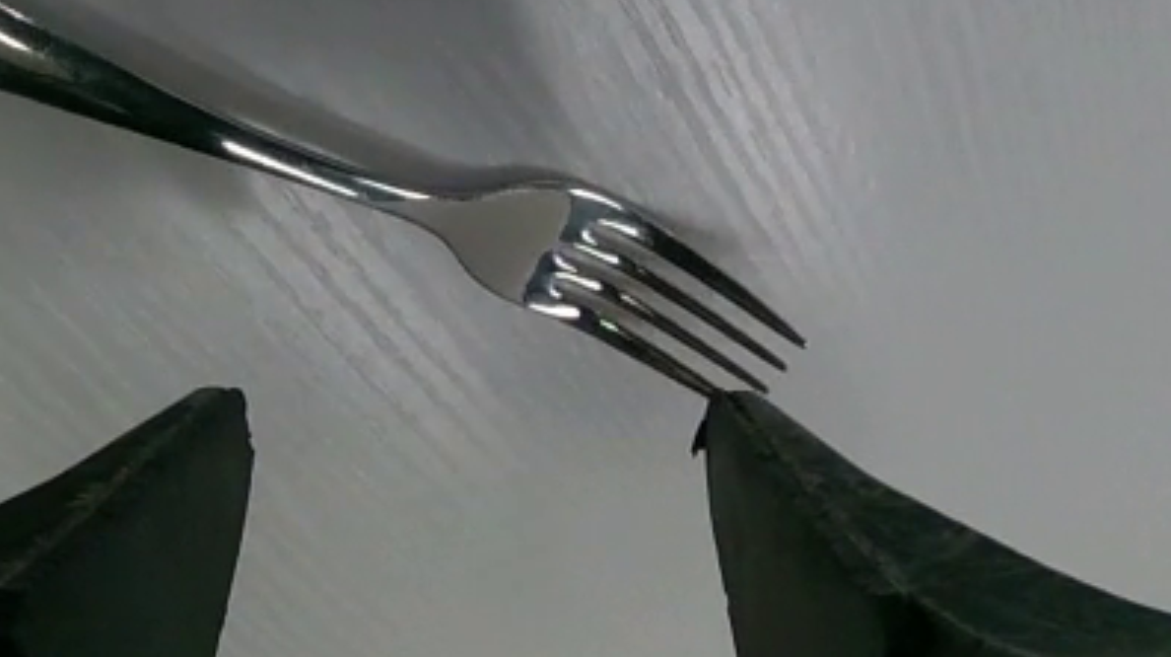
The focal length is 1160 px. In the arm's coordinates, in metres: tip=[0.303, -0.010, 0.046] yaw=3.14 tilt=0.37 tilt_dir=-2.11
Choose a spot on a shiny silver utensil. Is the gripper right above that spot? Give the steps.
Shiny silver utensil: pixel (554, 244)
Where the gripper would land: (436, 271)
Error right in the picture ≈ 0.019 m
Error up in the picture ≈ 0.004 m
Picture right, in the arm's axes = (cos(yaw), sin(yaw)) = (cos(3.14), sin(3.14)) = (-1.000, 0.002)
Picture up, in the arm's axes = (-sin(yaw), cos(yaw)) = (-0.002, -1.000)
Move = error right * picture right + error up * picture up = 0.019 * (-1.000, 0.002) + 0.004 * (-0.002, -1.000) = (-0.019, -0.004) m
New position = tip + move = (0.303, -0.010) + (-0.019, -0.004) = (0.284, -0.014) m
Length of the move = sqrt((-0.019)^2 + (-0.004)^2) = 0.019 m
Lined up (within 0.02 m)? 0.019 < 0.02, so yes
